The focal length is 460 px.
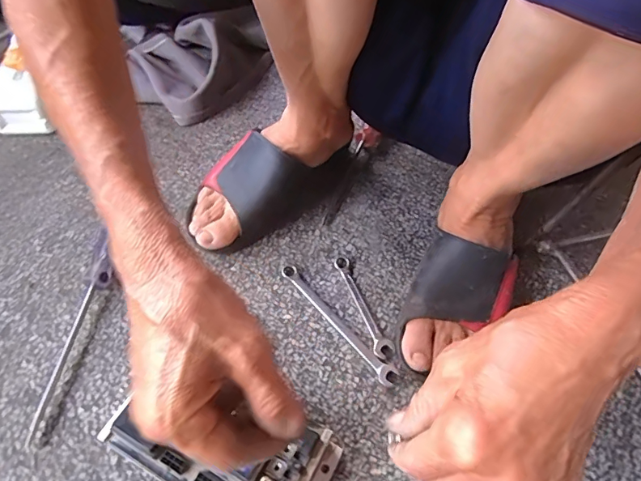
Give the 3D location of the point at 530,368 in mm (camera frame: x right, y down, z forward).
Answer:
(95, 57, 207)

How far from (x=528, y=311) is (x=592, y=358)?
3.3 centimetres

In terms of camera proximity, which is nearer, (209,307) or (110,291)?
(209,307)

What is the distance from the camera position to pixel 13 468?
0.358 metres

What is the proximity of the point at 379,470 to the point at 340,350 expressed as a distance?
106mm

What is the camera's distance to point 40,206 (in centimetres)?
51.2

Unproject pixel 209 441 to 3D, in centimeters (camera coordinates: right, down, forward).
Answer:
(-5.3, 9.6, 21.9)

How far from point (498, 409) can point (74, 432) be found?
33.8 cm

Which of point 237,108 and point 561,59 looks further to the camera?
point 237,108

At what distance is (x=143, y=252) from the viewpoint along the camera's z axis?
22.0 centimetres

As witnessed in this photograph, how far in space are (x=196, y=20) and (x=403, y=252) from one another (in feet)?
1.424

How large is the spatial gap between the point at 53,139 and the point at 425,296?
48.7cm

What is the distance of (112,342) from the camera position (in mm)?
422

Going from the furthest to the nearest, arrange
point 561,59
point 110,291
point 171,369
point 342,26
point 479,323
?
point 110,291 > point 479,323 > point 342,26 > point 561,59 > point 171,369

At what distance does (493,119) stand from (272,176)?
0.229 meters

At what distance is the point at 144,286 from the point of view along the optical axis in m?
0.219

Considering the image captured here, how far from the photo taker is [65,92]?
0.236 m

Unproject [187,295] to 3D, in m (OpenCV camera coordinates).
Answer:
(-0.062, 0.026, 0.216)

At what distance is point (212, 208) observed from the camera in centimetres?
47.5

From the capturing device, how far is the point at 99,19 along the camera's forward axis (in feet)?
0.880

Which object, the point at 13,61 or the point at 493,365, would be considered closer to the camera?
the point at 493,365

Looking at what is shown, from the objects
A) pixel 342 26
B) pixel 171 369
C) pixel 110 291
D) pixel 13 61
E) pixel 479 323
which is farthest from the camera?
pixel 13 61

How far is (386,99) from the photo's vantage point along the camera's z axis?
42.5 centimetres
